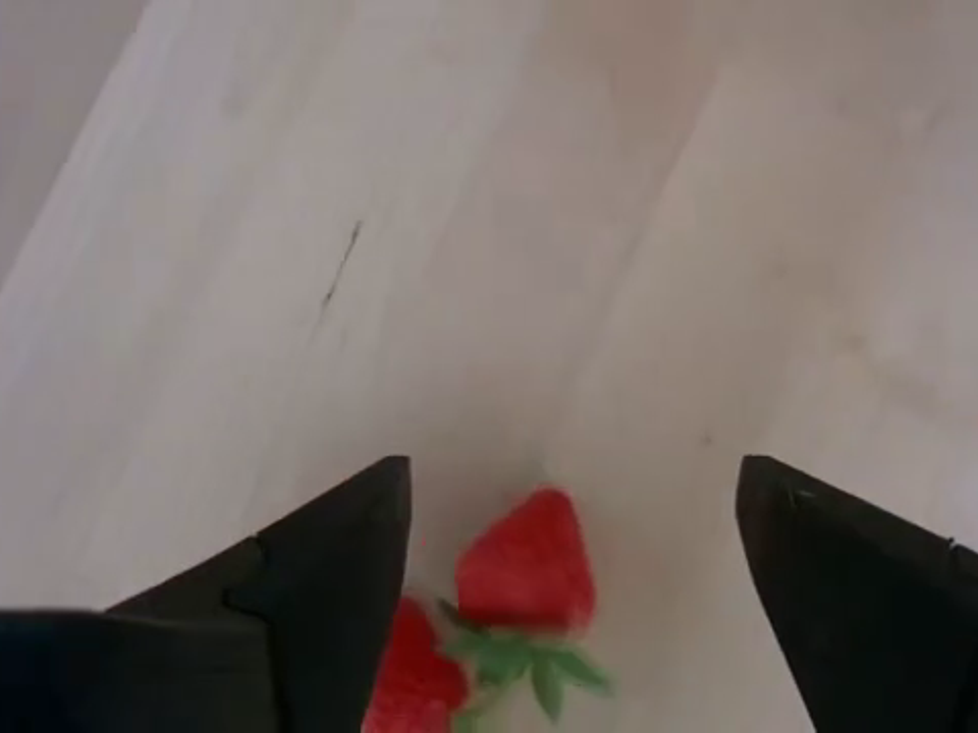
Is the red strawberry at <524, 583> inside 2 cm of the manipulator's finger tips? (Y/N)
=> N.
